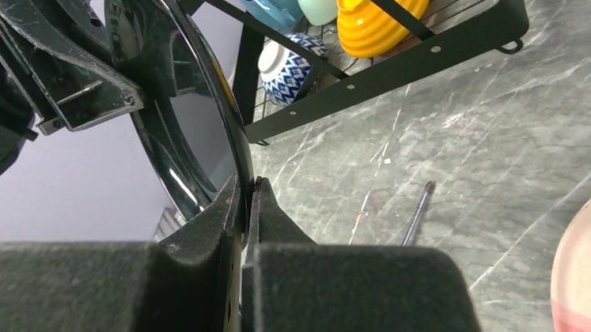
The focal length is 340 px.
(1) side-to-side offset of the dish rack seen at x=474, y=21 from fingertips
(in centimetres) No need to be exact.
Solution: 17 centimetres to the right, approximately.
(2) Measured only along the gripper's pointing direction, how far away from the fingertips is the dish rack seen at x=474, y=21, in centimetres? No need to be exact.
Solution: I'd say 17 centimetres.
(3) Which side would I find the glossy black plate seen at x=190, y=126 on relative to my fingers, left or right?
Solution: Left.
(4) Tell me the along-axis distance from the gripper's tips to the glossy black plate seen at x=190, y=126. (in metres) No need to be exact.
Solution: 0.05 metres more.
